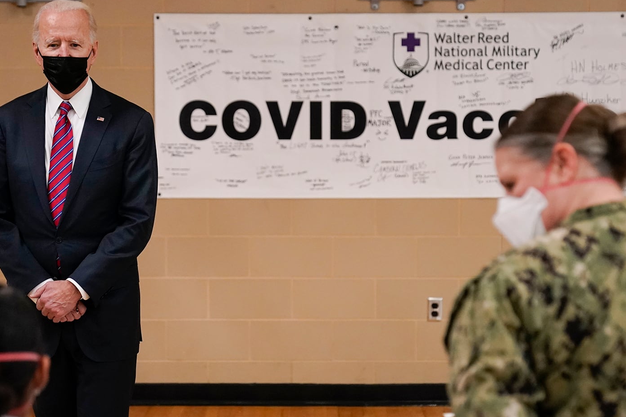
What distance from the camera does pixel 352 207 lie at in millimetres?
4749

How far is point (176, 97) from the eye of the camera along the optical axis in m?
4.72

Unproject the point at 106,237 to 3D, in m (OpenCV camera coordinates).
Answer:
(-0.59, 0.08, 2.55)

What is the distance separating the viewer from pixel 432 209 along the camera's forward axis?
474 centimetres

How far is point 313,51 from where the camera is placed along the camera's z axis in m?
4.70

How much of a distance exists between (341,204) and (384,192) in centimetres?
24

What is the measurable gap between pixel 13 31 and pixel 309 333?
2.23m

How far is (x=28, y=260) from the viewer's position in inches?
99.6

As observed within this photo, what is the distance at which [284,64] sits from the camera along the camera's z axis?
4.71 meters

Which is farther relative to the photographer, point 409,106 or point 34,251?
point 409,106

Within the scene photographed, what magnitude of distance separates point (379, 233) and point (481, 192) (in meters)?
0.59

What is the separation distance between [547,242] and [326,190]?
139 inches

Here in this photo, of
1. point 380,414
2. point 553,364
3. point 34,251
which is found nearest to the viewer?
point 553,364

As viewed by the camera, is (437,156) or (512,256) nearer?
(512,256)

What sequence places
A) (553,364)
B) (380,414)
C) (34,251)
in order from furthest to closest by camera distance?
(380,414) → (34,251) → (553,364)

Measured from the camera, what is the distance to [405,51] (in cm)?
469

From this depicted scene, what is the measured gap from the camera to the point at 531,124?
4.30ft

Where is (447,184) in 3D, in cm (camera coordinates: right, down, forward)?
(72, -13, 472)

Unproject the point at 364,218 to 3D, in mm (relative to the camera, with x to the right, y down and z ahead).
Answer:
(276, 52, 4753)

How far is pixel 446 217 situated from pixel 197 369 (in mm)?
1580

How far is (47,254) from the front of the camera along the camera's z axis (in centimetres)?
255

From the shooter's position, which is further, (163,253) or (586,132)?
(163,253)

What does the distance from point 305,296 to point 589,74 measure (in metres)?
1.92
